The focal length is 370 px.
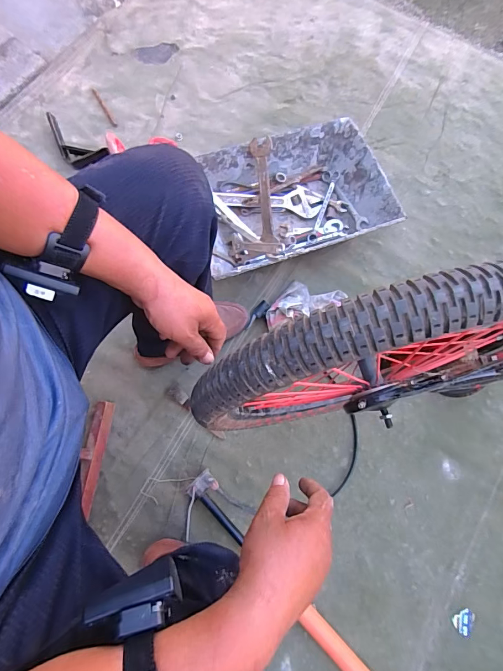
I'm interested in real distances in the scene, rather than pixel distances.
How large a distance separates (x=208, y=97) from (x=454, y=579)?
132.3 centimetres

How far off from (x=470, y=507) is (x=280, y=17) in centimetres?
143.4

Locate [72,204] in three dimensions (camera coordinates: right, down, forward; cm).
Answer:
(-16.2, -11.9, 33.9)

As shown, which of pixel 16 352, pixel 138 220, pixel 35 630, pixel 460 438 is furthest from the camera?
pixel 460 438

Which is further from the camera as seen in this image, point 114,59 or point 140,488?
point 114,59

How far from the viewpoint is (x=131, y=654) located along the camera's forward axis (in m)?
0.258

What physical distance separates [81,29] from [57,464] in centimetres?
132.1

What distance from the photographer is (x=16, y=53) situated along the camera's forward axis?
1031mm

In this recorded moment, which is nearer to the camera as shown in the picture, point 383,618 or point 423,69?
point 383,618

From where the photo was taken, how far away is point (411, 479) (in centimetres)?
78.5

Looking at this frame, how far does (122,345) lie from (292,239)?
1.550 ft

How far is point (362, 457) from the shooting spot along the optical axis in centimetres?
78.8

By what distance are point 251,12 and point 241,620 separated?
150.9 cm

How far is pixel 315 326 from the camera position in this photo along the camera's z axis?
320 mm

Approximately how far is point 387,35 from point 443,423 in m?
1.148

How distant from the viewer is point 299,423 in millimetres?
804

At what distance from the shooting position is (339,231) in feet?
3.072

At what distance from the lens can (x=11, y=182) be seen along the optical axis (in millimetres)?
302

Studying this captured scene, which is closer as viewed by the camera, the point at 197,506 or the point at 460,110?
the point at 197,506

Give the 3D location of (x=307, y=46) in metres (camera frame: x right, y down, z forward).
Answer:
(0.170, -0.874, 1.132)

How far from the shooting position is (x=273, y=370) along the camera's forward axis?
1.095 ft

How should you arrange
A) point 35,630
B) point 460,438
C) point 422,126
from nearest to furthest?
point 35,630 < point 460,438 < point 422,126

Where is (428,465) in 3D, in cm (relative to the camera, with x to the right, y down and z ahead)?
(37.7, 27.6, 79.7)
